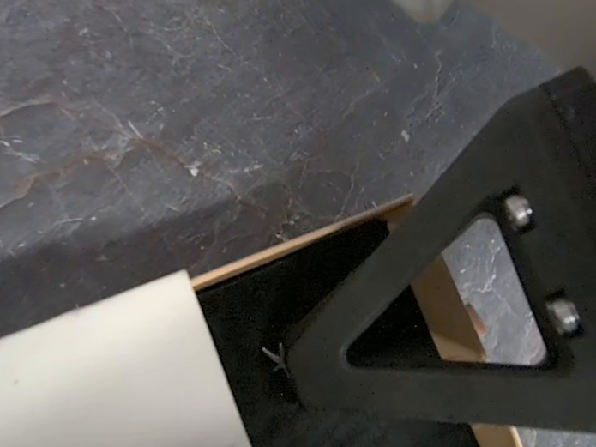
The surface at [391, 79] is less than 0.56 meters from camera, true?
Yep
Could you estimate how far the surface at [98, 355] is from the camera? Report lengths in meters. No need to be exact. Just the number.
0.11
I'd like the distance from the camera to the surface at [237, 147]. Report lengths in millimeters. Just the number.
177
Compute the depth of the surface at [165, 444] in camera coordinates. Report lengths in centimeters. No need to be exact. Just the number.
11
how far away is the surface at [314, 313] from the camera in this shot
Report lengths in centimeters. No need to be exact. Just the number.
14
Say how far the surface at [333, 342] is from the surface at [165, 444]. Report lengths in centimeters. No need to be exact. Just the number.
5
